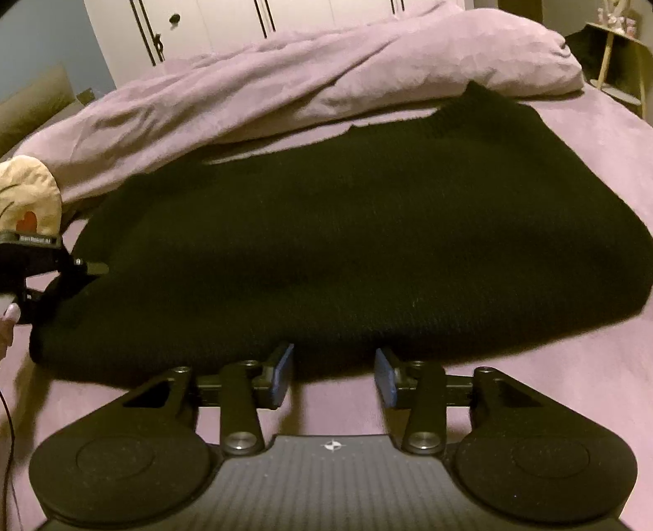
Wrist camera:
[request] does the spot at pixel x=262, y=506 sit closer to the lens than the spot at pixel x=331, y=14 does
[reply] yes
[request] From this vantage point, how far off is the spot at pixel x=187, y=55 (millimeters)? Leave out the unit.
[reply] 1496
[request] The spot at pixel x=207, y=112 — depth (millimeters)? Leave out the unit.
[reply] 429
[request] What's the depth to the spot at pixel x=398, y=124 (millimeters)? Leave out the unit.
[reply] 322
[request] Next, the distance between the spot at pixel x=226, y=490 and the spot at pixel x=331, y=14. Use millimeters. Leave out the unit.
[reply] 2026
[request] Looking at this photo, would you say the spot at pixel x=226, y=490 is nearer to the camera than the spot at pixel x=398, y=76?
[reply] yes
